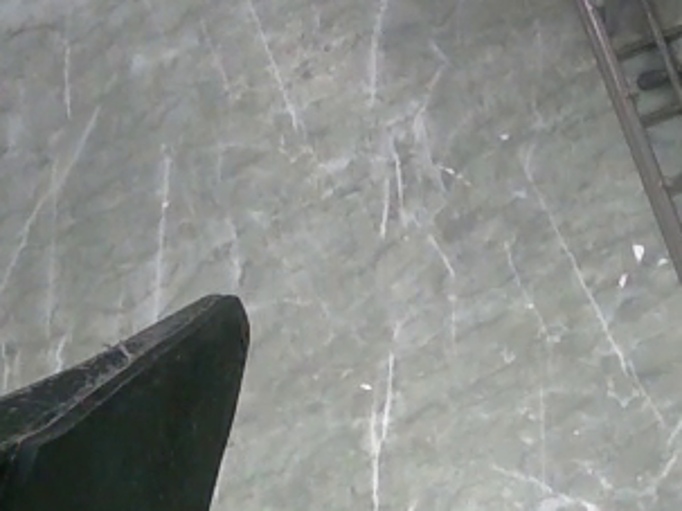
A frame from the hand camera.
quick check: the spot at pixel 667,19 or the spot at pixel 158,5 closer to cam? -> spot at pixel 667,19
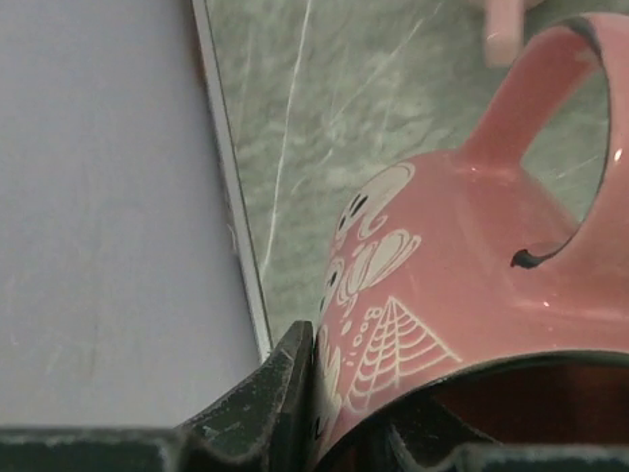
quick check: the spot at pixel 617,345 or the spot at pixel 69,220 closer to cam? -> spot at pixel 617,345
